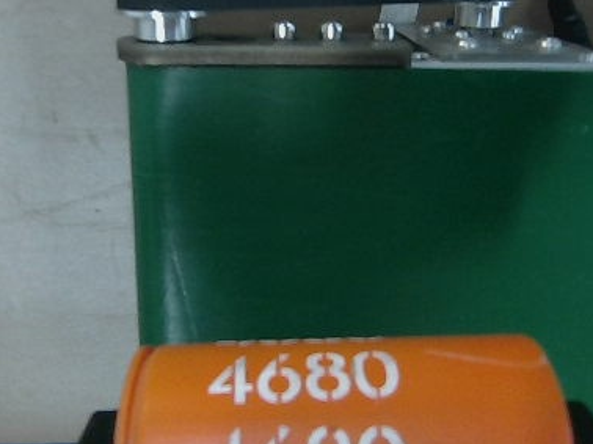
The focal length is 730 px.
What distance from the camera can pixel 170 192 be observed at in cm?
21.1

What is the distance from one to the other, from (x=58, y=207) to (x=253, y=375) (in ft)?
0.566

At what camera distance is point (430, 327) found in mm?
237

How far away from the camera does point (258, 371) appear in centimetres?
14.0

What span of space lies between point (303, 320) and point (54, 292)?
122 millimetres

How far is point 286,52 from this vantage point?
0.651 feet

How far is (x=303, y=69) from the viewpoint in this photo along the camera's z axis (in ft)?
0.657

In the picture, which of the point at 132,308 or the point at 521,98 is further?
the point at 132,308

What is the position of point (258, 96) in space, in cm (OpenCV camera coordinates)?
(-1.1, -3.5, 20.2)

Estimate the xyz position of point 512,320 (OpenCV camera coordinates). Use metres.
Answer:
(0.069, 0.032, 0.239)

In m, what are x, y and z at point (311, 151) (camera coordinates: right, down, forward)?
(0.004, -0.020, 0.210)

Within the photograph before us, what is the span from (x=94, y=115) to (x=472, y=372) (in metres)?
0.184

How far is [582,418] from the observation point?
142 millimetres

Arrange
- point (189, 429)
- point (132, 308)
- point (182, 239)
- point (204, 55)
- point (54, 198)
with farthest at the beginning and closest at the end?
1. point (132, 308)
2. point (54, 198)
3. point (182, 239)
4. point (204, 55)
5. point (189, 429)

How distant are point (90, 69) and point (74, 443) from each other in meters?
0.169

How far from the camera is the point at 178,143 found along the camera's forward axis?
0.205 m

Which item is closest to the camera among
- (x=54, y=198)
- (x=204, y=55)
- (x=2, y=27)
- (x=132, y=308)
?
(x=204, y=55)

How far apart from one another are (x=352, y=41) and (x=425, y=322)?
9.3 cm

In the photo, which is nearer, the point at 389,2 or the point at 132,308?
the point at 389,2

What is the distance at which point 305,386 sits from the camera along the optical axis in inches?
5.41

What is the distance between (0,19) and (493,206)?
182 mm

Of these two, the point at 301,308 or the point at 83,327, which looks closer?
the point at 301,308

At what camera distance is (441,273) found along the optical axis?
0.230m
